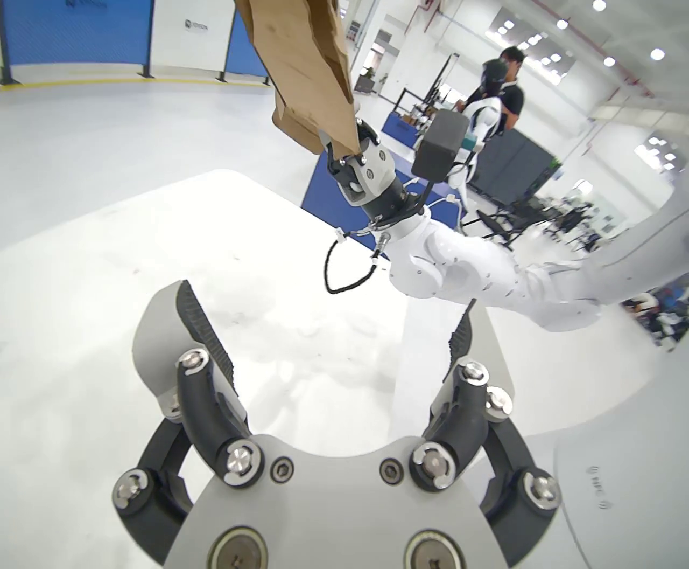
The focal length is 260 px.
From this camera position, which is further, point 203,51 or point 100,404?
point 203,51

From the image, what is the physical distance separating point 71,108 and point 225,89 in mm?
2368

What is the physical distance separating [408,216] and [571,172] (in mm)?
7390

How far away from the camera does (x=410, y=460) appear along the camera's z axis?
61mm

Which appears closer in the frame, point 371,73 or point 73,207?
point 73,207

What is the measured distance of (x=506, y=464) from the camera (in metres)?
0.07

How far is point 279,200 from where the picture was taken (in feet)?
2.27

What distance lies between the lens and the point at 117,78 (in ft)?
7.95

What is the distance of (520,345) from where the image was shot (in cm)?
221.4

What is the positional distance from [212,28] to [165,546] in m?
4.74

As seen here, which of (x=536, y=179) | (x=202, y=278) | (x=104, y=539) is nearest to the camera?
(x=104, y=539)

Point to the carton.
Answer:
(306, 70)

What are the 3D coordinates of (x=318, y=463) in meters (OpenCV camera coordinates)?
(-0.004, 0.041, 0.061)

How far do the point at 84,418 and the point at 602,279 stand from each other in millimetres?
664

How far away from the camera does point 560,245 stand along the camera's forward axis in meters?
5.28

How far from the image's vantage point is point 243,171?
222.0 cm

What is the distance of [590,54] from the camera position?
4.27 metres

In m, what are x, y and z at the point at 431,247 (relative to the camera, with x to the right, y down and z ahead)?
(0.124, -0.057, 0.329)
